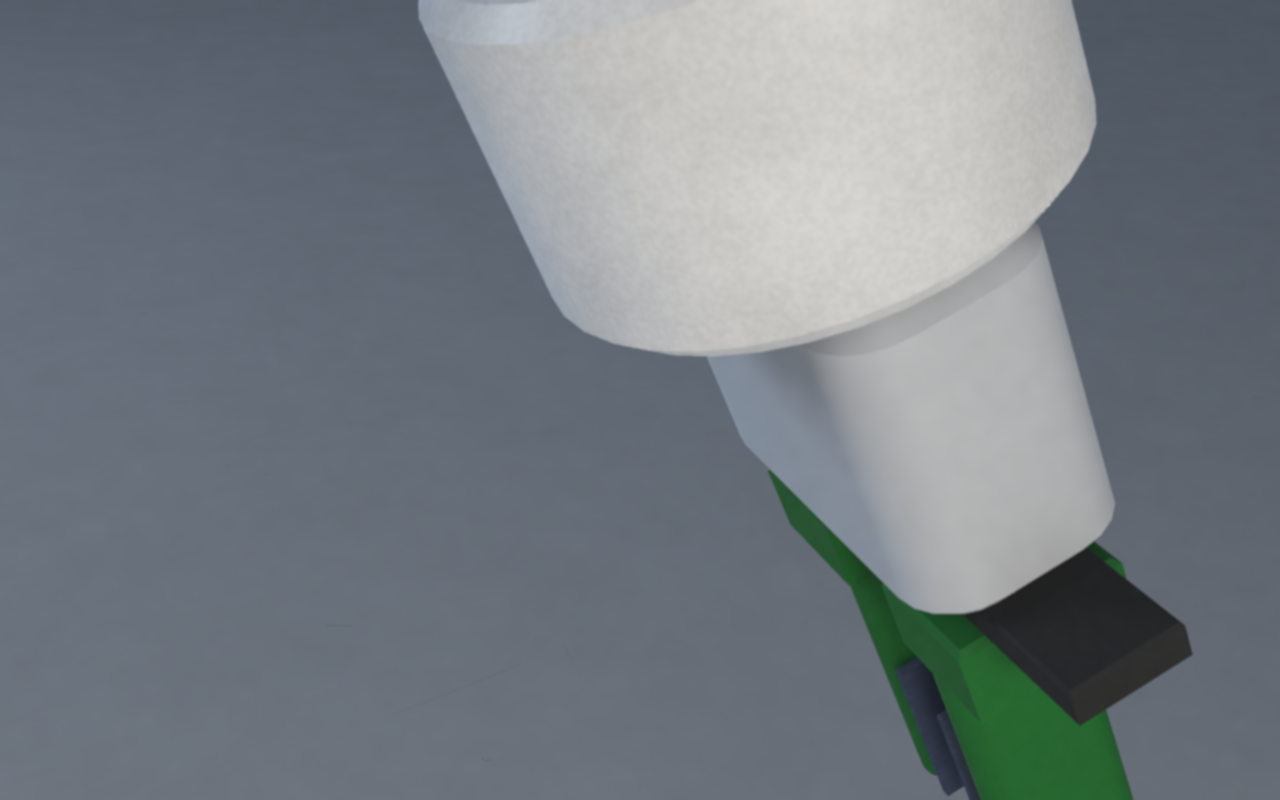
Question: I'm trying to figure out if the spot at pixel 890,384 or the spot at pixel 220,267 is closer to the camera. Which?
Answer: spot at pixel 890,384

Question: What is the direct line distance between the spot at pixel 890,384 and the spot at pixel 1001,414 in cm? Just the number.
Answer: 1.6

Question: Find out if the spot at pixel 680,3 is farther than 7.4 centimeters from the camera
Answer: Yes

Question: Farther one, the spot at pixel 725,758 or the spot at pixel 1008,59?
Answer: spot at pixel 725,758

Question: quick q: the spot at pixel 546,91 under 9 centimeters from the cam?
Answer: No

